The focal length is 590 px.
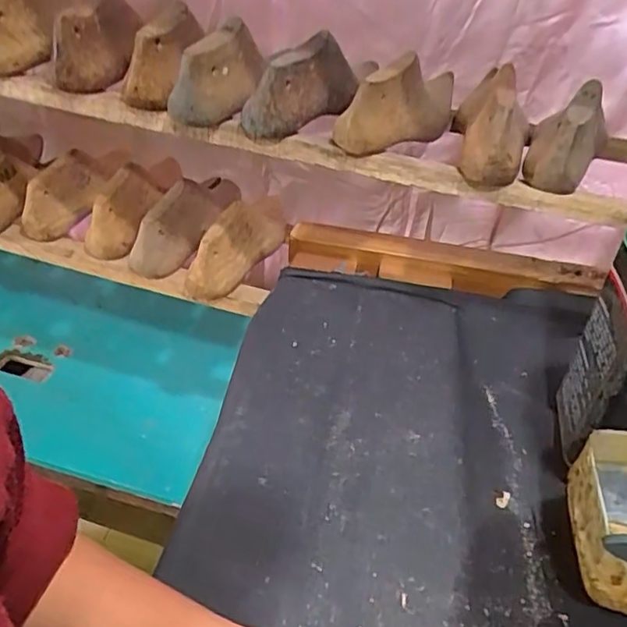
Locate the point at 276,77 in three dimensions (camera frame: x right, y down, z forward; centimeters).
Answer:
(-3.5, -22.2, 55.6)

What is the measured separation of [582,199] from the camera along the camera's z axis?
20.83 inches

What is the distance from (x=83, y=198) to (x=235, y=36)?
0.335 meters

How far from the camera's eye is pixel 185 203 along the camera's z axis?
744 mm

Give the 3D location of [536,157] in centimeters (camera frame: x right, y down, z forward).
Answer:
(20.2, -14.1, 53.5)

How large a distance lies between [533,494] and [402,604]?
0.643 ft

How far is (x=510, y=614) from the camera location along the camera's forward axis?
1.461ft

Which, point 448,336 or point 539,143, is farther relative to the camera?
point 448,336

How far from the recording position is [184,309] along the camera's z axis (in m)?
1.041

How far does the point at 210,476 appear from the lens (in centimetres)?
47.7

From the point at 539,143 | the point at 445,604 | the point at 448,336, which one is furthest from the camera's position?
the point at 448,336

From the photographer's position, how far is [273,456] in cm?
50.3

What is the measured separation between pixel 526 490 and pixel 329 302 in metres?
0.284

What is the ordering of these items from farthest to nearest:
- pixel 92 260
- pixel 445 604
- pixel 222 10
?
pixel 222 10, pixel 92 260, pixel 445 604

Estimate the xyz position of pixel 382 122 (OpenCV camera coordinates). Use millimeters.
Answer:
(66, -181, 564)

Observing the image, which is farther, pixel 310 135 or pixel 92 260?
pixel 92 260

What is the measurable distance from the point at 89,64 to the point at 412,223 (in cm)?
73.6

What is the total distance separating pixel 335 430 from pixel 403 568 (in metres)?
0.138

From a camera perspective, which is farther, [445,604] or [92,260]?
[92,260]

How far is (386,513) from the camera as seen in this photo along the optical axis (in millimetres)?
469

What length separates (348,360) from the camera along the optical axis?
0.608 m

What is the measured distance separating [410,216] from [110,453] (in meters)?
0.706

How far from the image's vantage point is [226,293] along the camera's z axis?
705 mm
